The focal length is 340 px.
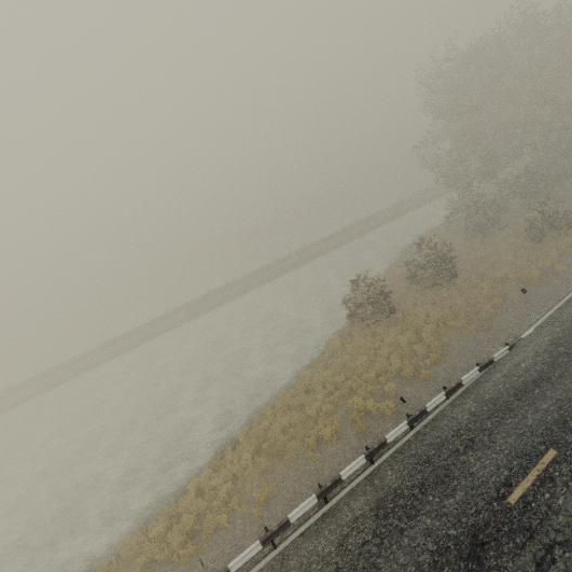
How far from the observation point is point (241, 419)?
58.5 ft

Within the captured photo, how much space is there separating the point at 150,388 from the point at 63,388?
13.2 meters

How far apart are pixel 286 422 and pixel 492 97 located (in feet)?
99.2

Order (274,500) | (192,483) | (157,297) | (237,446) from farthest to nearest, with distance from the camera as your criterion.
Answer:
1. (157,297)
2. (237,446)
3. (192,483)
4. (274,500)

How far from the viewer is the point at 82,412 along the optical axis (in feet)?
87.7

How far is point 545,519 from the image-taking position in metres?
8.62

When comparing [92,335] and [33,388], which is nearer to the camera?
[33,388]

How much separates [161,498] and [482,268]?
2221 centimetres

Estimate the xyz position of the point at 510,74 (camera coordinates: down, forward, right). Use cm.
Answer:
(-1607, 2587, 1706)

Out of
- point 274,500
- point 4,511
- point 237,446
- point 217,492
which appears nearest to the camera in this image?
point 274,500

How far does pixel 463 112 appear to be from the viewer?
26.3 meters

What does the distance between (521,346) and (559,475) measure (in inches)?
252

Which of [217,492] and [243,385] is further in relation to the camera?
[243,385]

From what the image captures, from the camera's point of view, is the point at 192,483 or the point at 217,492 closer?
the point at 217,492

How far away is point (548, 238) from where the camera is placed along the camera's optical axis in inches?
906

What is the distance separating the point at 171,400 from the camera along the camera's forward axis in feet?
75.1

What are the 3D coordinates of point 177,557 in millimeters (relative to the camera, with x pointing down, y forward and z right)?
(8964, 11616, -3596)

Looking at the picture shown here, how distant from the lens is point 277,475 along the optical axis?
13.3 metres
